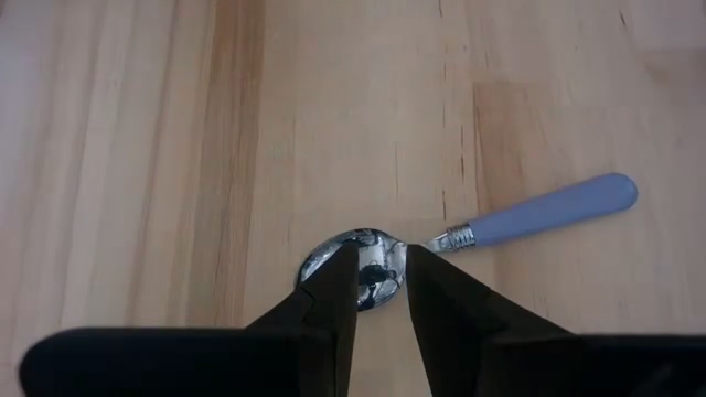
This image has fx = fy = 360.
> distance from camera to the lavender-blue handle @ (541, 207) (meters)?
0.166 m
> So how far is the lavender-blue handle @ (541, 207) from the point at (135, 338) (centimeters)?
17.1 cm
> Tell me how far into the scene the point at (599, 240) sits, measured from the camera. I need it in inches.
6.6 in
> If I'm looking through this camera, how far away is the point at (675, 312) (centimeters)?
16.1 cm
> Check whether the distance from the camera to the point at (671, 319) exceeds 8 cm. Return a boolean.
true
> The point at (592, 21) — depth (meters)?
0.197 m
